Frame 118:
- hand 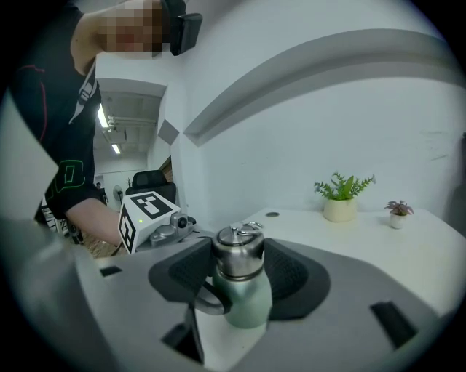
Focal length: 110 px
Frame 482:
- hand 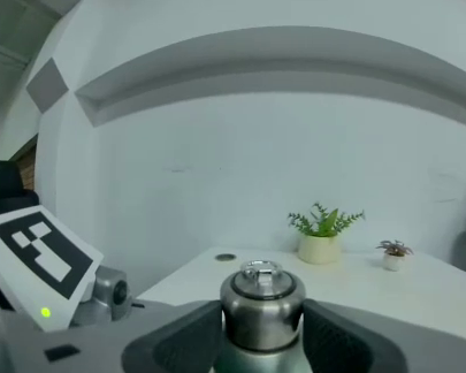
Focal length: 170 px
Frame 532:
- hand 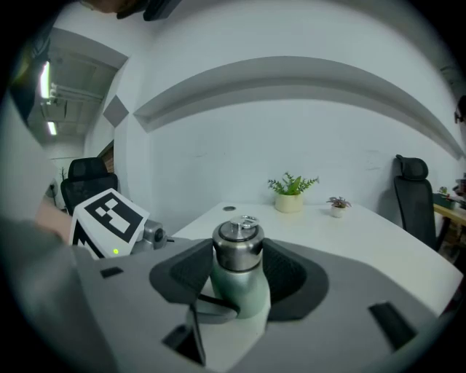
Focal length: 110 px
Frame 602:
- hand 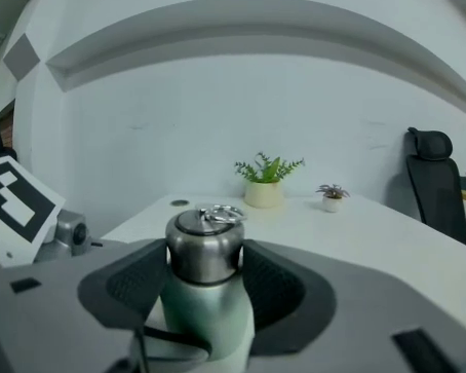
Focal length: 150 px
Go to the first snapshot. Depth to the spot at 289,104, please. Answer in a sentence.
The camera is separated from the spot at 289,104 by 45.3 cm.
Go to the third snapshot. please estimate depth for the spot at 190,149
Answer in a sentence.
The spot at 190,149 appears at a camera distance of 66.6 cm.
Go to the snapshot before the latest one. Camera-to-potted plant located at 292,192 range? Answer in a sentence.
Looking through the camera, the potted plant located at 292,192 is about 46.6 cm away.
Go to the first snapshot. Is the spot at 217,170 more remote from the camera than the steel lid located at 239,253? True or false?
true
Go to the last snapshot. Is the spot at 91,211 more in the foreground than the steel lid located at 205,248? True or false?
false
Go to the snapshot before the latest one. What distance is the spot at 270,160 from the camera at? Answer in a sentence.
By my estimate, the spot at 270,160 is 54.8 cm from the camera.
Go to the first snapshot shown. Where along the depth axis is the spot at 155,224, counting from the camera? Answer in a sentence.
By my estimate, the spot at 155,224 is 11.9 cm from the camera.
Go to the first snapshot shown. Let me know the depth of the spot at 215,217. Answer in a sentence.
The spot at 215,217 lies at roughly 101.7 cm from the camera.
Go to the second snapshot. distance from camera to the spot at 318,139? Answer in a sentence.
The z-distance from the camera to the spot at 318,139 is 54.7 cm.
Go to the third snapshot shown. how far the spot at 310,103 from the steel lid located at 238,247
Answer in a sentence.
The spot at 310,103 and the steel lid located at 238,247 are 72.2 cm apart.
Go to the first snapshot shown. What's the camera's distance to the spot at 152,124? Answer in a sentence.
The camera's distance to the spot at 152,124 comes out to 234.6 cm.
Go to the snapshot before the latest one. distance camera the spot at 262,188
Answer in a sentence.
The spot at 262,188 appears at a camera distance of 58.1 cm.
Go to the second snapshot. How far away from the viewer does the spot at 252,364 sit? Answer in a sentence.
The range from the camera to the spot at 252,364 is 7.9 cm.
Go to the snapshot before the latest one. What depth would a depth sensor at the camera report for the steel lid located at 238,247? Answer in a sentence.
The distance between the lens and the steel lid located at 238,247 is 9.6 cm.
